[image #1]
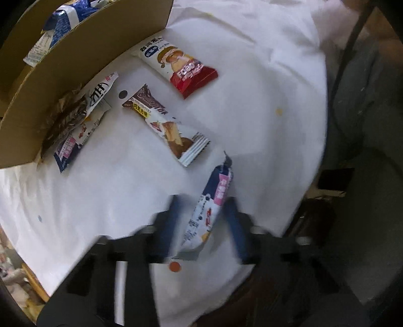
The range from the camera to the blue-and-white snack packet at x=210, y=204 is 10.4 centimeters.
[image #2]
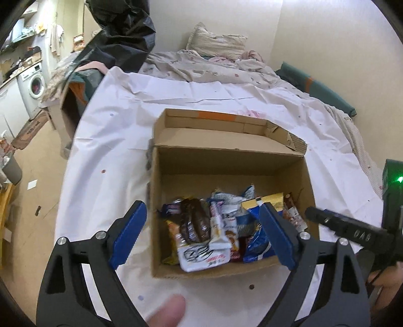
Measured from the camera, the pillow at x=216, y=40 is 112.9 centimeters away.
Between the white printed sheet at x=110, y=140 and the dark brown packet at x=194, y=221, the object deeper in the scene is the white printed sheet.
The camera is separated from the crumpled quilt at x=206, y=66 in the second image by 88.0 centimeters.
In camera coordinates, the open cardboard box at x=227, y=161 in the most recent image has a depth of 26.9 centimeters.
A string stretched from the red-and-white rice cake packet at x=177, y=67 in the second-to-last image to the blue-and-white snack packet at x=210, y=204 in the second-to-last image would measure 12.5 centimeters.
